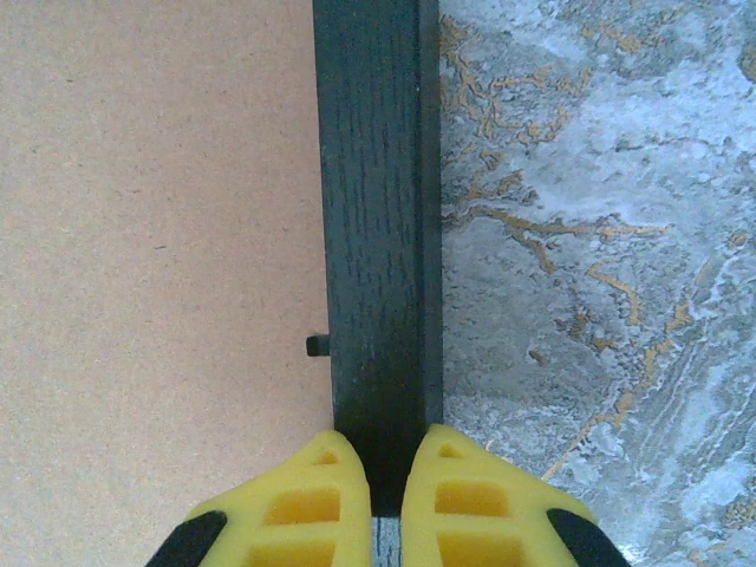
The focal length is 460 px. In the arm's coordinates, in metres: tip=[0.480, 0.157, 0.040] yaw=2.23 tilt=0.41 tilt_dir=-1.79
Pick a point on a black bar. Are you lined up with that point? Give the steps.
Black bar: pixel (376, 46)
Where the gripper would land: (407, 415)
Error right in the image ≈ 0.000 m
Error up in the image ≈ 0.078 m
Image right, in the arm's axes = (cos(yaw), sin(yaw)) = (cos(2.23), sin(2.23)) = (-0.612, 0.790)
Image up, in the arm's axes = (-sin(yaw), cos(yaw)) = (-0.790, -0.612)
Move = error right × image right + error up × image up = 0.000 × (-0.612, 0.790) + 0.078 × (-0.790, -0.612) = (-0.062, -0.048) m
Target = tip + move = (0.480, 0.157) + (-0.062, -0.048) = (0.418, 0.109) m
Length of the move = √((-0.062)² + (-0.048)²) = 0.078 m
Lined up (within 0.02 m)? 0.078 ≥ 0.02, so no
